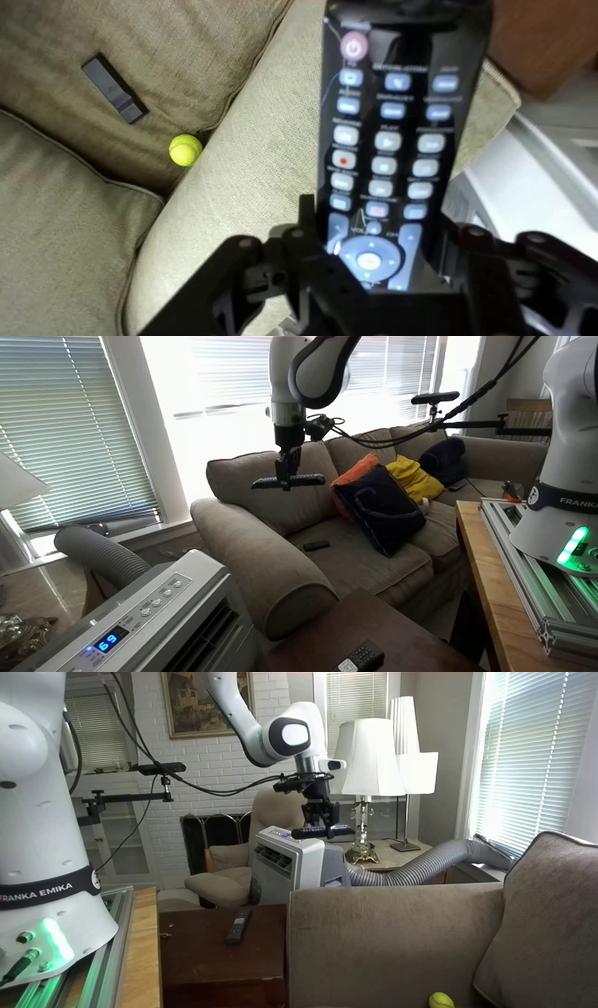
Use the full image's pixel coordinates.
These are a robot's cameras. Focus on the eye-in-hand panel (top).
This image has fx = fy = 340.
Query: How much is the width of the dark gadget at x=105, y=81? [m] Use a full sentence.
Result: The dark gadget at x=105, y=81 measures 0.048 m across.
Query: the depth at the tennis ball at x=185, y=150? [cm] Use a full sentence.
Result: The range from the camera to the tennis ball at x=185, y=150 is 68.6 cm.
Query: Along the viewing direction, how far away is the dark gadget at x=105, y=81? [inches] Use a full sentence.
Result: Measured from the camera, the dark gadget at x=105, y=81 is 25.2 in away.
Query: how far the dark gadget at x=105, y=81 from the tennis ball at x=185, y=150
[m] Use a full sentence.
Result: The vector from the dark gadget at x=105, y=81 to the tennis ball at x=185, y=150 has a length of 0.189 m.
